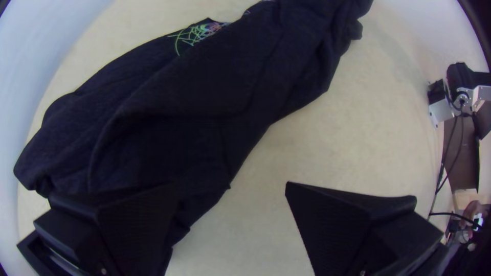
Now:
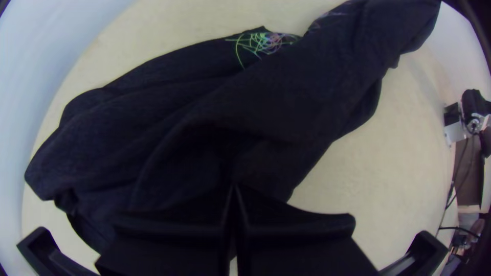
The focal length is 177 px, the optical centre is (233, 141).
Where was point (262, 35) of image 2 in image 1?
[202, 26]
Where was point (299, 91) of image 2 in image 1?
[226, 72]
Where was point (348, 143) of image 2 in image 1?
[297, 122]
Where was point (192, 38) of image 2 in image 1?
[146, 38]
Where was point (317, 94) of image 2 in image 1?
[248, 73]
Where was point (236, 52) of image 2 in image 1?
[175, 46]
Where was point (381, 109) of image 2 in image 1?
[343, 85]
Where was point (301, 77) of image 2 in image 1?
[229, 58]
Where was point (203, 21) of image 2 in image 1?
[158, 21]
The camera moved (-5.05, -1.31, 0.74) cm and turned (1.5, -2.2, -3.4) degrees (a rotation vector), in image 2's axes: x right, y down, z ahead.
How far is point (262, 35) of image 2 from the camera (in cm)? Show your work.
In image 1: (202, 26)
Lens distortion: too large to triangulate
Depth: about 16.1 cm
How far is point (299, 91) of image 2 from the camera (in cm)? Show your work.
In image 1: (226, 72)
Lens distortion: too large to triangulate
Depth: about 13.2 cm
